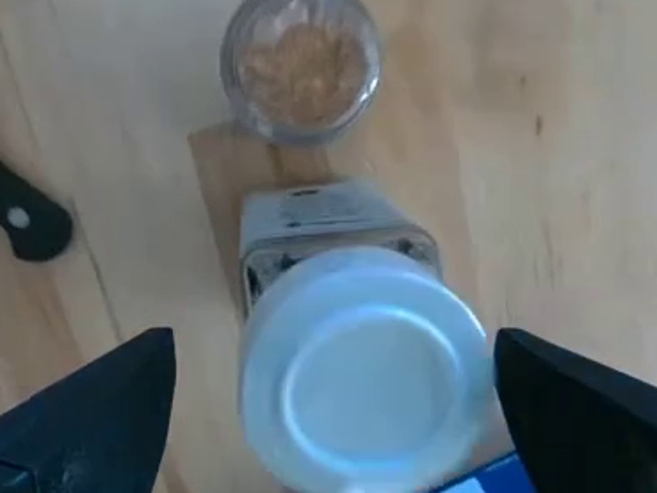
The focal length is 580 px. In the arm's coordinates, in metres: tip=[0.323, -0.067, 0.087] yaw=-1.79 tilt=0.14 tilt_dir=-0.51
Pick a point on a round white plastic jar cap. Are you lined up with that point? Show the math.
Round white plastic jar cap: at (365, 367)
Going straight down, the gripper lands at: (338, 350)
Error right in the picture ≈ 0.002 m
Error up in the picture ≈ 0.003 m
Picture right, in the arm's axes = (cos(yaw), sin(yaw)) = (cos(-1.79), sin(-1.79)) = (-0.217, -0.976)
Picture up, in the arm's axes = (-sin(yaw), cos(yaw)) = (0.976, -0.217)
Move = error right × picture right + error up × picture up = 0.002 × (-0.217, -0.976) + 0.003 × (0.976, -0.217) = (0.002, -0.003) m
New position = tip + move = (0.323, -0.067) + (0.002, -0.003) = (0.325, -0.070) m
Distance to move = √(0.002² + (-0.003)²) = 0.004 m
Lined up (within 0.02 m)? 0.004 < 0.02, so yes
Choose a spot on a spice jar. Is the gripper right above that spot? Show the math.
Spice jar: at (301, 36)
Going straight down, the gripper lands at: (338, 350)
Error right in the picture ≈ -0.005 m
Error up in the picture ≈ 0.061 m
Picture right, in the arm's axes = (cos(yaw), sin(yaw)) = (cos(-1.79), sin(-1.79)) = (-0.217, -0.976)
Picture up, in the arm's axes = (-sin(yaw), cos(yaw)) = (0.976, -0.217)
Move = error right × picture right + error up × picture up = -0.005 × (-0.217, -0.976) + 0.061 × (0.976, -0.217) = (0.061, -0.008) m
New position = tip + move = (0.323, -0.067) + (0.061, -0.008) = (0.384, -0.075) m
Distance to move = √(0.061² + (-0.008)²) = 0.062 m
Lined up (within 0.02 m)? 0.062 ≥ 0.02, so no
